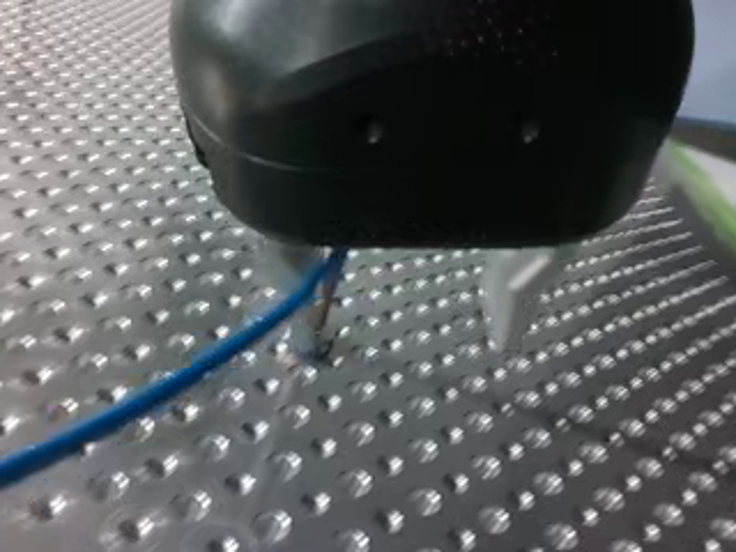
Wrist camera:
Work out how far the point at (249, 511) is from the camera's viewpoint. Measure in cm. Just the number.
16.9

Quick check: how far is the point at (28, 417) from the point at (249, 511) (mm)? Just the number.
61

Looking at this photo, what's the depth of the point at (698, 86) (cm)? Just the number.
80.7

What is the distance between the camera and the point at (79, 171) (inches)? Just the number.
11.5

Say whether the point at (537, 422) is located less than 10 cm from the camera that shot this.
No

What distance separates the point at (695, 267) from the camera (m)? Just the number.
0.414

